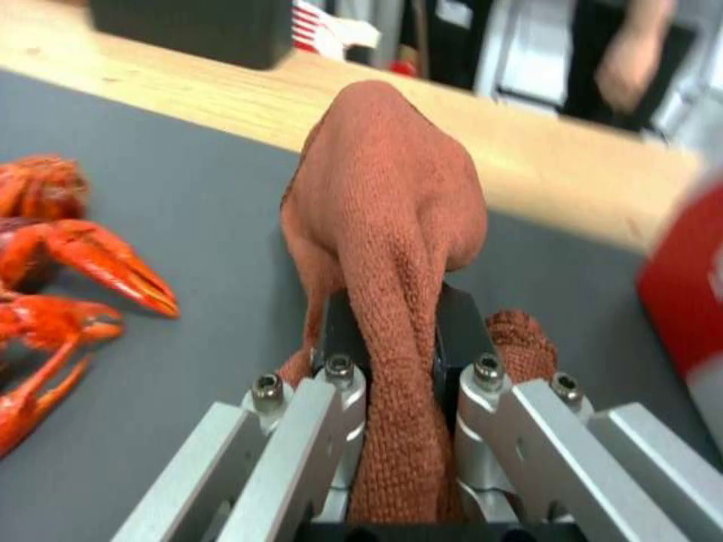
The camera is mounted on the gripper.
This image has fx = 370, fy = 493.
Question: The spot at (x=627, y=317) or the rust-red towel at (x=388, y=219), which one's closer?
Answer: Between the rust-red towel at (x=388, y=219) and the spot at (x=627, y=317), the lens is nearest to the rust-red towel at (x=388, y=219).

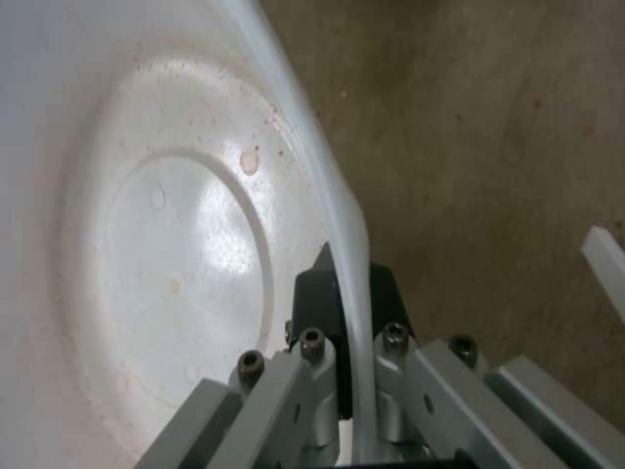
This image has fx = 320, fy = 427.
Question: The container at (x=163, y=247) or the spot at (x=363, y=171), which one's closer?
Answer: Between the spot at (x=363, y=171) and the container at (x=163, y=247), the lens is nearest to the container at (x=163, y=247).

